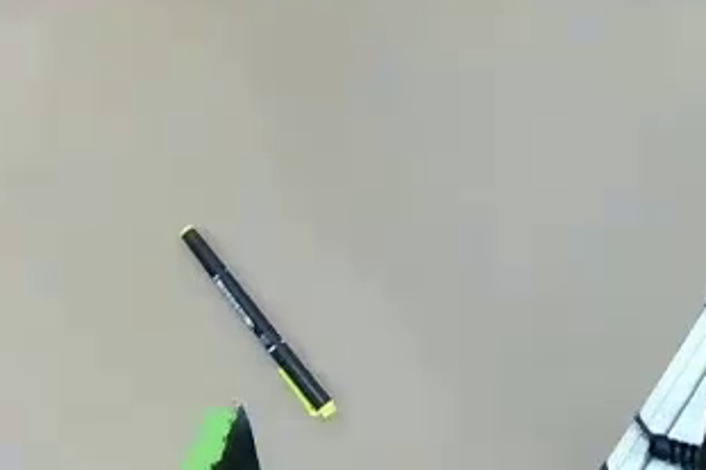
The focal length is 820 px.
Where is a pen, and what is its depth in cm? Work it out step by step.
Pixel: (257, 323)
Edges: (190, 228), (328, 417)
Span in the image = sqrt((328 - 190)^2 + (417 - 228)^2) = 234 px
True span: about 13.3 cm
Distance = focal length * true span / span in the image = 820 * 13.3 / 234 = 46.6 cm
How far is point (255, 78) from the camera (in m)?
0.498
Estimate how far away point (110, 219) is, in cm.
46.4
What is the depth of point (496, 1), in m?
0.526
